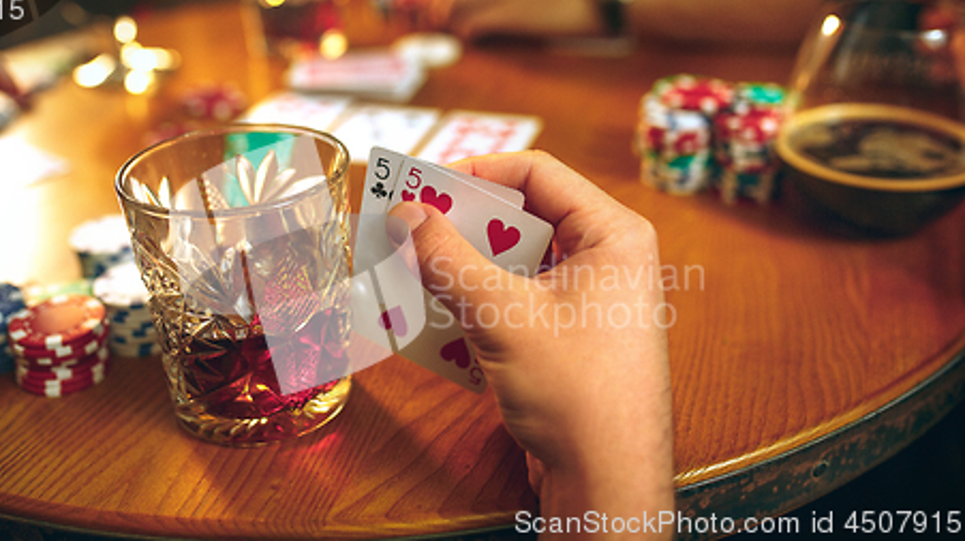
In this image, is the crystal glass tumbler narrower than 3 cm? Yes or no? No.
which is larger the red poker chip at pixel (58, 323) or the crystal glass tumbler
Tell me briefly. The crystal glass tumbler.
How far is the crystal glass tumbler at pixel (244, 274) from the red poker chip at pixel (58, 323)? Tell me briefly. It comes to 9.6 cm.
